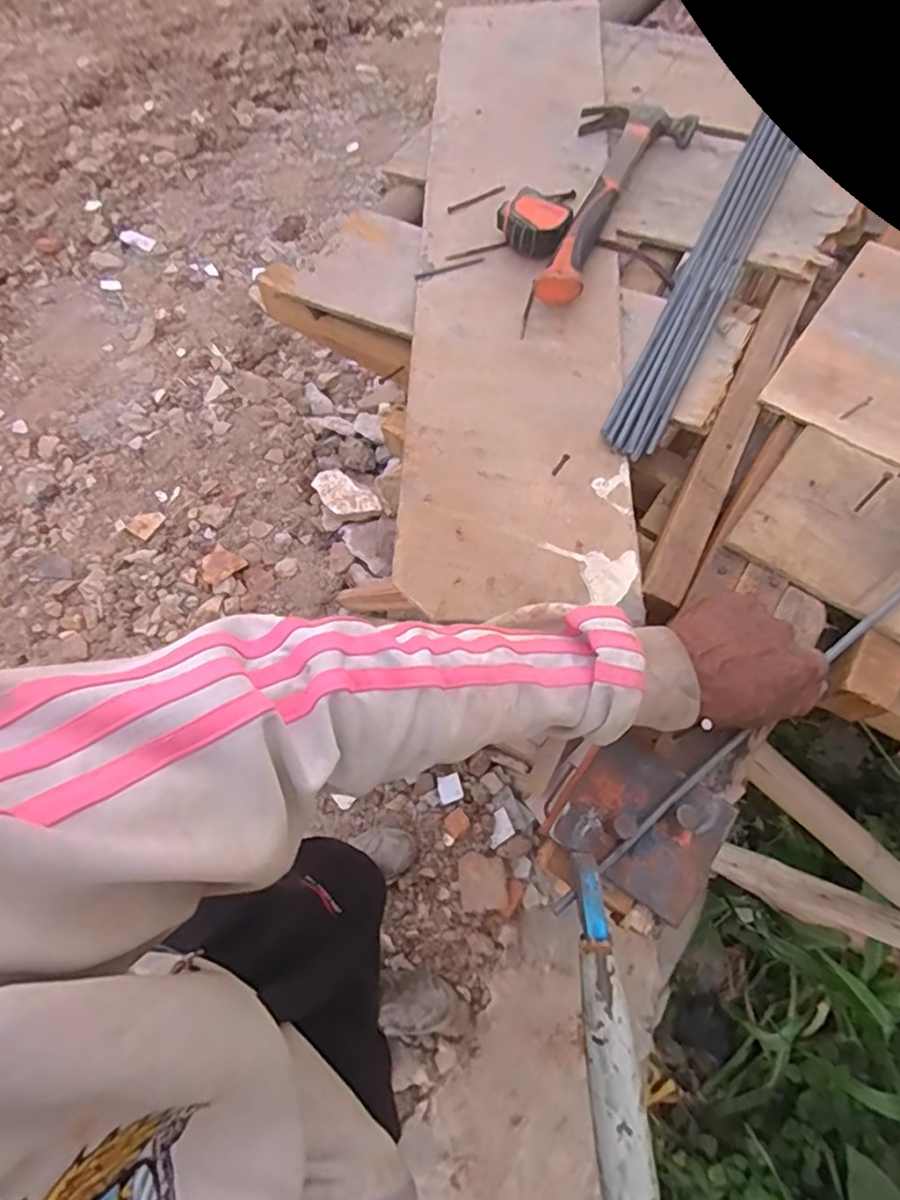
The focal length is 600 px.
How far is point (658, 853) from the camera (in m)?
0.385
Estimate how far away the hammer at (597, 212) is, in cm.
64.2
